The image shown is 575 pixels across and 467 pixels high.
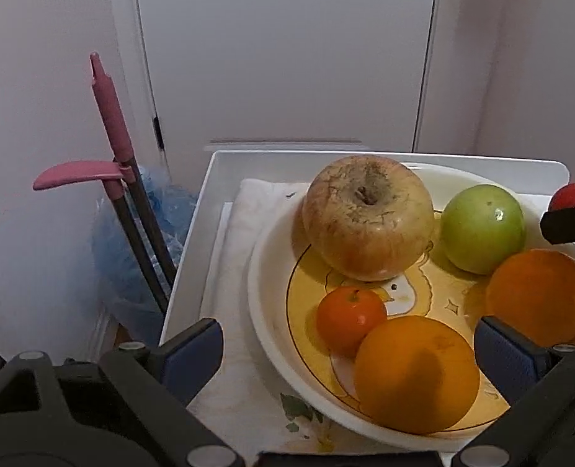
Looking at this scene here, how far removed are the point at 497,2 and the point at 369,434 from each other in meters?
1.080

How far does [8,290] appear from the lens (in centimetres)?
68.7

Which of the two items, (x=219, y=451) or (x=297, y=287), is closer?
(x=219, y=451)

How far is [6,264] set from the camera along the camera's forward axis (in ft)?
2.237

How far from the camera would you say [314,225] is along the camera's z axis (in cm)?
23.6

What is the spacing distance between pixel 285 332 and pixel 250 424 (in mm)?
51

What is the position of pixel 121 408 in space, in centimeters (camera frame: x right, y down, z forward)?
(-3.2, 3.3, 8.1)

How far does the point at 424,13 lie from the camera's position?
3.196 feet

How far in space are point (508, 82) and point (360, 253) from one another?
956 millimetres

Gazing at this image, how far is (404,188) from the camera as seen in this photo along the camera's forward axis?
22.9 centimetres

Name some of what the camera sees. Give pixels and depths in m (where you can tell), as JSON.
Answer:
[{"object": "red cherry tomato", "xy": [572, 197]}, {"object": "green apple", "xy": [481, 226], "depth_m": 0.235}, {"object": "small tangerine", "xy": [352, 320], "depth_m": 0.211}, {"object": "pink-handled mop", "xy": [107, 111], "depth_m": 0.408}, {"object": "big yellowish apple", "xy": [366, 217], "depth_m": 0.223}, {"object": "white bowl", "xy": [263, 285], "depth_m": 0.233}]

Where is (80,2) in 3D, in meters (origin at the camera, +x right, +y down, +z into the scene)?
(-0.463, -0.487, 0.844)

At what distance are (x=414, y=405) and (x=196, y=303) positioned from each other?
0.122m

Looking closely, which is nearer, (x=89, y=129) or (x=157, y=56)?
(x=89, y=129)

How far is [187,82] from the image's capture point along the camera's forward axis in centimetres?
114.5

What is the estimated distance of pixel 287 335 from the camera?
0.228 meters

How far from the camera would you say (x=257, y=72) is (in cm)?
112.2

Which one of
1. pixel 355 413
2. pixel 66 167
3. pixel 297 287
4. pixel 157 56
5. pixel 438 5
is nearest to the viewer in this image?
pixel 355 413
